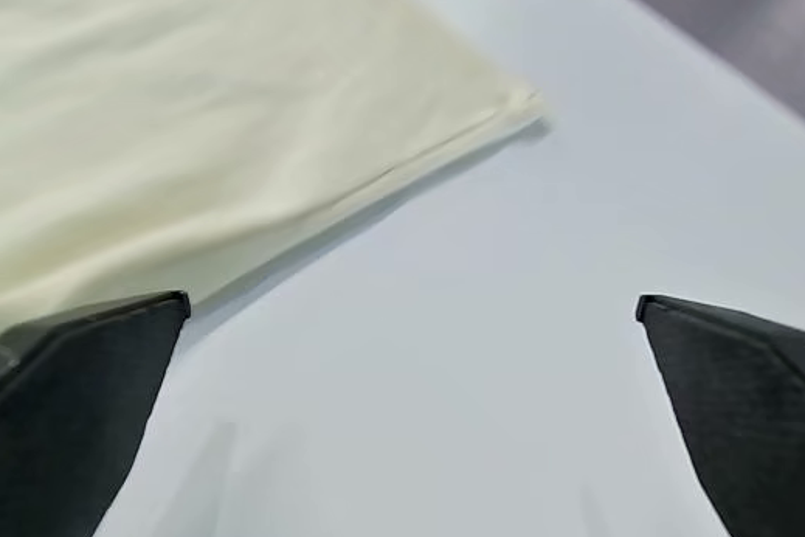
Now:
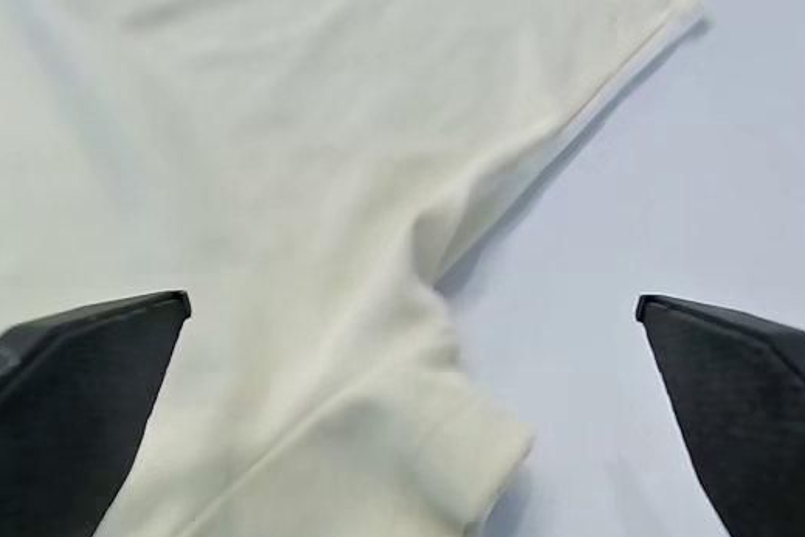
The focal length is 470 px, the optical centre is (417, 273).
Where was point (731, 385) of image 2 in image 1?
on the gripper
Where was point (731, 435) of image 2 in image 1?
on the gripper
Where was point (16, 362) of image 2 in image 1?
on the gripper
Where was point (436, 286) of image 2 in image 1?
hidden
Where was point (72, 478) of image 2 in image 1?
on the gripper
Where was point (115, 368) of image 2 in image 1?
on the gripper
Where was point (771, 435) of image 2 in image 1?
on the gripper
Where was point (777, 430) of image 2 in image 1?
on the gripper
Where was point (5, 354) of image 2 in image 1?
on the gripper
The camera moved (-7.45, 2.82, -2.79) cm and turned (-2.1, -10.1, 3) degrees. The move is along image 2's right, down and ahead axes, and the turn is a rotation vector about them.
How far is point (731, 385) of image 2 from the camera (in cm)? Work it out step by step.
In image 1: it moves with the camera, so can't triangulate
Estimated depth ≈ 7.2 cm
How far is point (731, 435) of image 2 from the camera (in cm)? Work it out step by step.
In image 1: it moves with the camera, so can't triangulate
Estimated depth ≈ 7.1 cm
